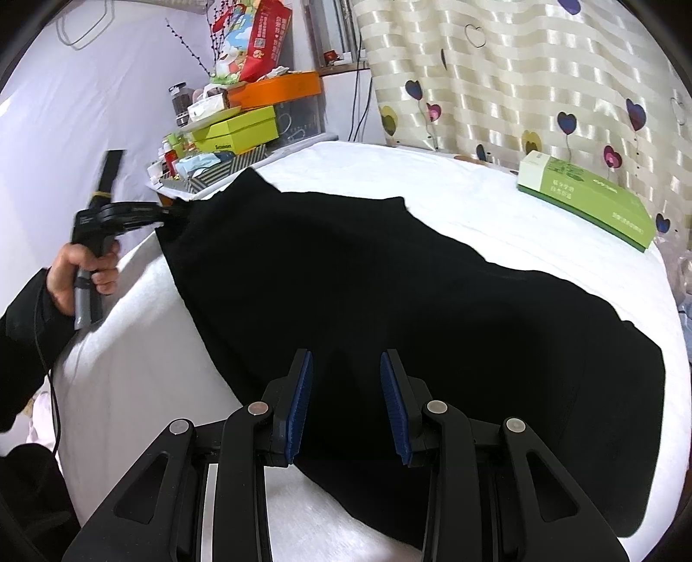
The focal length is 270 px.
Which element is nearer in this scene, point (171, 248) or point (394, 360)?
point (394, 360)

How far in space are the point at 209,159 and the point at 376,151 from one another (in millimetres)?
401

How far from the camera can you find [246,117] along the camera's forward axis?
52.9cm

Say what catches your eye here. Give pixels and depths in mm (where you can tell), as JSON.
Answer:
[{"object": "white padded table", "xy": [433, 173], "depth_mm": 366}, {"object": "heart-print curtain", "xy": [519, 65]}, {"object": "green box", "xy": [584, 195]}]

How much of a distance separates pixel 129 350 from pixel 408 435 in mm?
257

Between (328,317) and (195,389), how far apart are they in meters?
0.110

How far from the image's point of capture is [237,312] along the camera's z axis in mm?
198

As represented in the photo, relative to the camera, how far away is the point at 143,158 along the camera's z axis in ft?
2.674

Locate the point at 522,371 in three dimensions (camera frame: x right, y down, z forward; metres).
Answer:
(0.110, 0.050, 0.133)

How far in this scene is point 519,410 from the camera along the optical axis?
11.9 cm

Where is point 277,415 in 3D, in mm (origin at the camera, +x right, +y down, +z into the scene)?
(-20, 39, 74)

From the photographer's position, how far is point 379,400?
138 millimetres

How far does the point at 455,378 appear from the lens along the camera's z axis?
14.1 cm

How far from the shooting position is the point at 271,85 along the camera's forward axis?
52.8 cm

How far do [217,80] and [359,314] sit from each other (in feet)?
2.723

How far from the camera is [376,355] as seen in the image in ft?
0.518

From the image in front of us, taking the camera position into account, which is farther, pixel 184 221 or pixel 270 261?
pixel 184 221

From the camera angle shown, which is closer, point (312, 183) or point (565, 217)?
point (565, 217)
